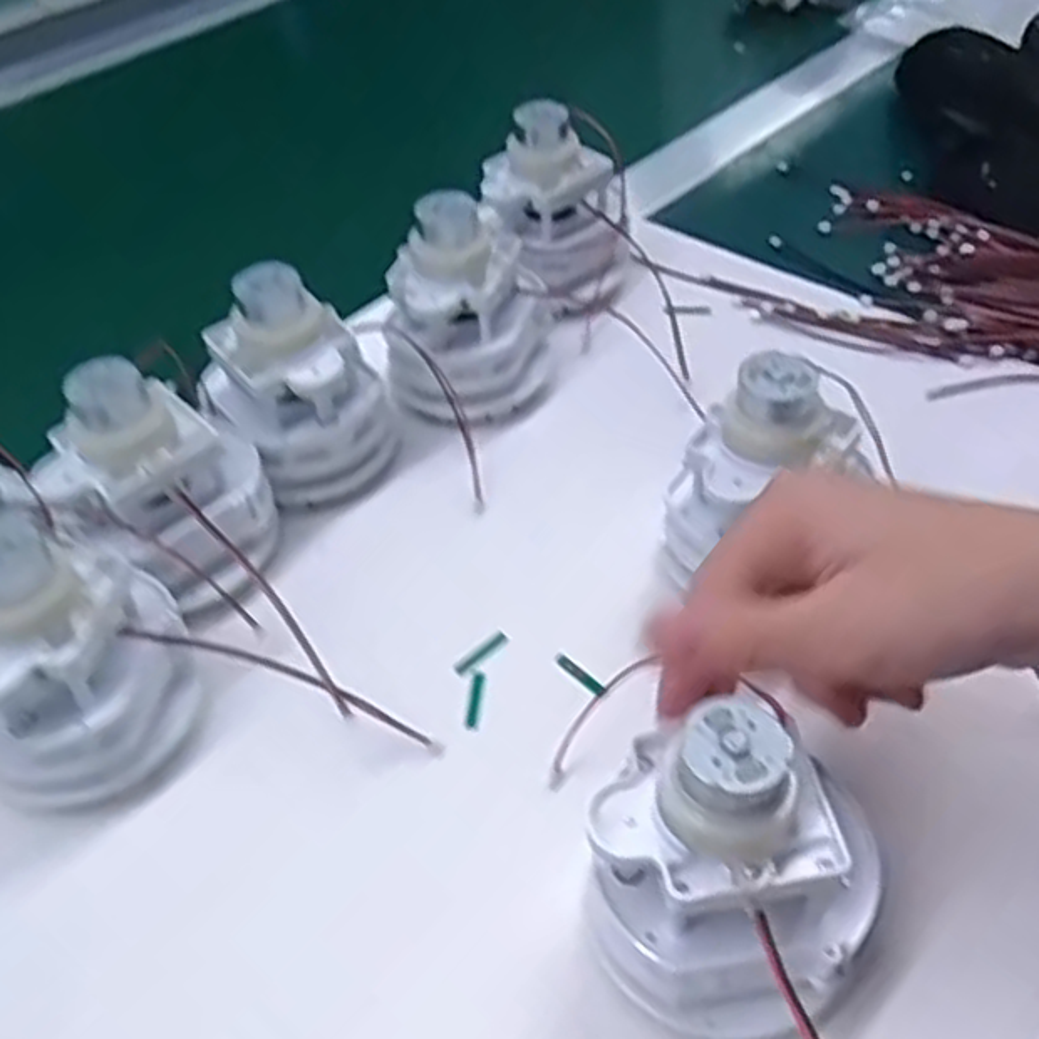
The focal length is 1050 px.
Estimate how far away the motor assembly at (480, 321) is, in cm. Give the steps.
Endpoints: (469, 194), (469, 421)
True span ≈ 9.1 cm
Span in pixels = 421 - 194 = 227 px
Depth = focal length × true span / span in pixels = 1050 × 9.1 / 227 = 42.1 cm
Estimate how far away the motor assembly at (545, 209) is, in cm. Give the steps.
Endpoints: (512, 113), (619, 294)
True span ≈ 9.3 cm
Span in pixels = √((619 - 512)² + (294 - 113)²) = 210 px
Depth = focal length × true span / span in pixels = 1050 × 9.3 / 210 = 46.5 cm
